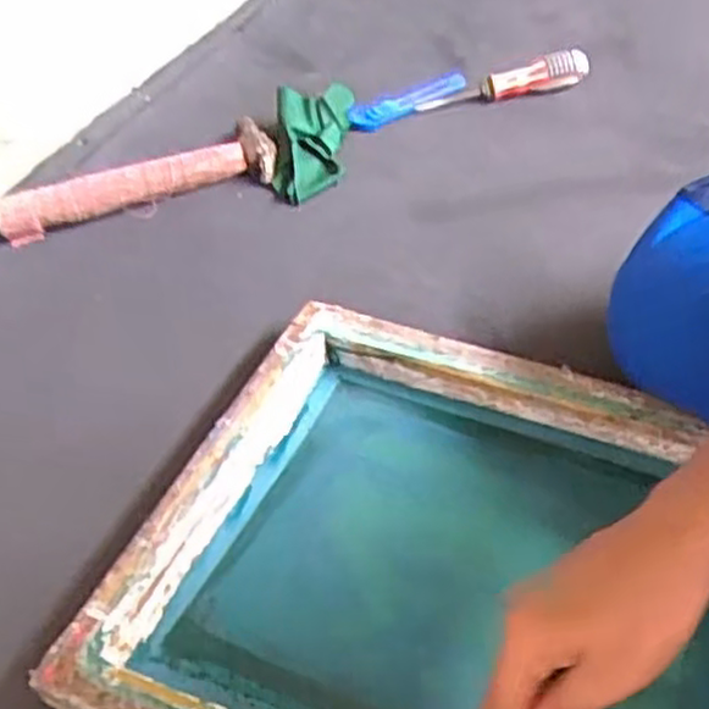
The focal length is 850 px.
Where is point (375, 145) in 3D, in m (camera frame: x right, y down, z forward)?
(0.025, -0.196, 0.888)

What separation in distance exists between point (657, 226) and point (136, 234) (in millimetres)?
459

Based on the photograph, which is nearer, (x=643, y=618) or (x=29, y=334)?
(x=643, y=618)

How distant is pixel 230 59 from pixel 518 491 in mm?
567

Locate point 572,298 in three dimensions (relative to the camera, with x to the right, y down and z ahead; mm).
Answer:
(190, -45, 738)

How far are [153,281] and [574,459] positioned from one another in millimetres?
394

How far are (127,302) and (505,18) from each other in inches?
27.11

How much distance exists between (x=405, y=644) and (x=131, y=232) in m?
0.47

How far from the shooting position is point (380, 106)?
0.90 metres

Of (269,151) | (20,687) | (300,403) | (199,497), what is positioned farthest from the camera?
(269,151)

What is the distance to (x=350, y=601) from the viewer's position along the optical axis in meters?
0.55

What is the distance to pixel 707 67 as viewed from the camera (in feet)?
3.89

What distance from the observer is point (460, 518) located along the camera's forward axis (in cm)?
59.4

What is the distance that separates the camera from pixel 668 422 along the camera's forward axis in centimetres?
58.0

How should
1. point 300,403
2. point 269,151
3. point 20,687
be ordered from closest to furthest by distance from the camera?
1. point 20,687
2. point 300,403
3. point 269,151

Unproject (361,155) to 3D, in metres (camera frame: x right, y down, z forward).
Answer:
(0.011, -0.184, 0.877)

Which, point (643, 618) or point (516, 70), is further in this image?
point (516, 70)

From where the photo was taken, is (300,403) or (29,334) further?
(29,334)

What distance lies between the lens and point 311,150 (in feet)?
2.83

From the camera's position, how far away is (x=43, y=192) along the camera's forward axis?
81.6 cm

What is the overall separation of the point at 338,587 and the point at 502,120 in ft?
1.82

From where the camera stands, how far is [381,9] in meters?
1.12

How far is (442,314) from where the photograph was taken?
2.446ft
